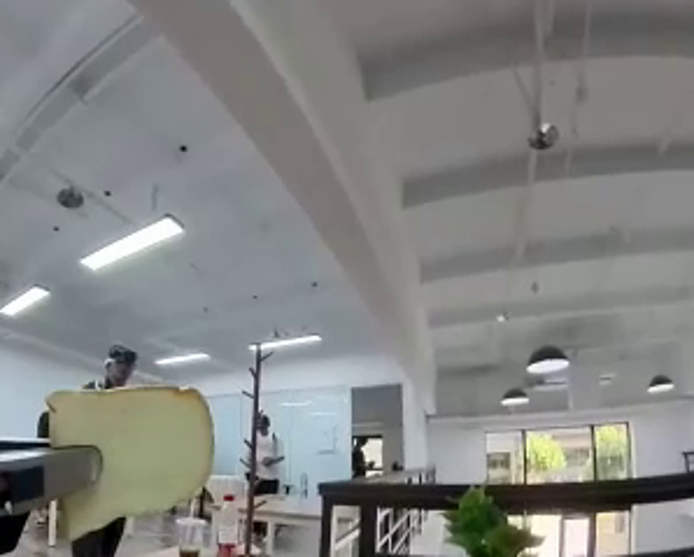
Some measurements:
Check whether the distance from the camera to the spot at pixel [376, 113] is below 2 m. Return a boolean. False
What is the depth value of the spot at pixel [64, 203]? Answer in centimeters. About 209.7 cm.
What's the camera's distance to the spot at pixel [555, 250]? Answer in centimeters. About 483.0 cm.
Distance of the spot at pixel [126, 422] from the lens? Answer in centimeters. About 19.5 cm.
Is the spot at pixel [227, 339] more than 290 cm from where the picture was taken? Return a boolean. True
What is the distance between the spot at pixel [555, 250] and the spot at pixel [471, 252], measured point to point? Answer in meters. About 1.146 m.
